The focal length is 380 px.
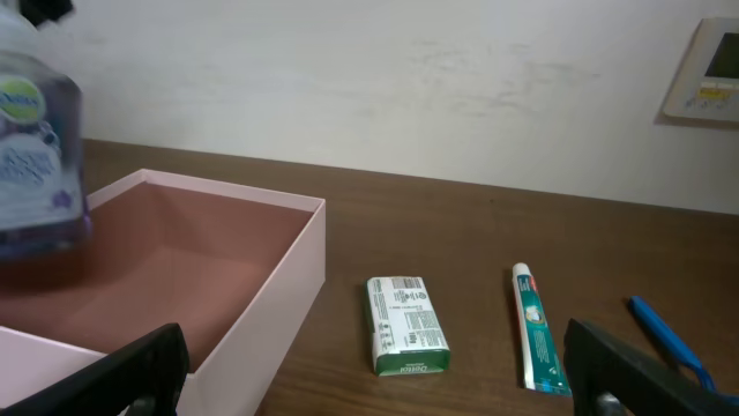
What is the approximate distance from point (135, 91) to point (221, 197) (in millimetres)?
419

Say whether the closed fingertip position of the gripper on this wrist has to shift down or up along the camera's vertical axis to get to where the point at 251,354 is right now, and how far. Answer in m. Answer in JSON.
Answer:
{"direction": "down", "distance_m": 0.058}

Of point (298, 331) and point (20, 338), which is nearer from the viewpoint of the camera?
point (20, 338)

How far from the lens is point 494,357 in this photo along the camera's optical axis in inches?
12.10

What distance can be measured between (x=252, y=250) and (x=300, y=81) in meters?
0.312

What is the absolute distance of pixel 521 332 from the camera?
318 millimetres

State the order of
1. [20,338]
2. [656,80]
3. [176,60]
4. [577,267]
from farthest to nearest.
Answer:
[176,60], [656,80], [577,267], [20,338]

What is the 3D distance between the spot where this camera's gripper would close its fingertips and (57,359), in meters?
0.198

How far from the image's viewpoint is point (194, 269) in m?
0.381

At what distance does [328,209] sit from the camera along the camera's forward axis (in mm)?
510

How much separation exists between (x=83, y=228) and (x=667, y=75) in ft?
2.227

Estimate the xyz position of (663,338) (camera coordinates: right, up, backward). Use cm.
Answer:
(25.7, -11.3, -32.1)

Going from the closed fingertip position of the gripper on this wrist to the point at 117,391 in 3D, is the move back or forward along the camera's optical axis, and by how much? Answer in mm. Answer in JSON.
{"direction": "back", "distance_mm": 25}

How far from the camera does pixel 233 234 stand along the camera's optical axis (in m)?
0.383

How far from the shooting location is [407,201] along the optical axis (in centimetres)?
54.7

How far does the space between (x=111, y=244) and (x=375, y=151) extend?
397mm

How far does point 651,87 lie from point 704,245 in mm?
226

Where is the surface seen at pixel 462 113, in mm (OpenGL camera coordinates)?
(148, 143, -575)

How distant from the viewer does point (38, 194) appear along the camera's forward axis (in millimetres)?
198

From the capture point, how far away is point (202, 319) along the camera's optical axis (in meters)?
0.325

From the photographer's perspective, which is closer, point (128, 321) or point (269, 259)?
point (128, 321)

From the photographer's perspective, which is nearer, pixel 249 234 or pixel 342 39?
pixel 249 234

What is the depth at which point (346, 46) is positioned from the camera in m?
0.553

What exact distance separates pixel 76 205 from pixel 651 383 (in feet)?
0.864

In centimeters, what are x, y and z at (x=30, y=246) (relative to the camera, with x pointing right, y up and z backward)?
(-18.1, -2.1, -20.0)

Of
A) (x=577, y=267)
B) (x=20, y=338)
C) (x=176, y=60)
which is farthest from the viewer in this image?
(x=176, y=60)

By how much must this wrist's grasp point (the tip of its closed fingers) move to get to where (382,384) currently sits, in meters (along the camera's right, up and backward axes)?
(0.013, -0.098, -0.185)
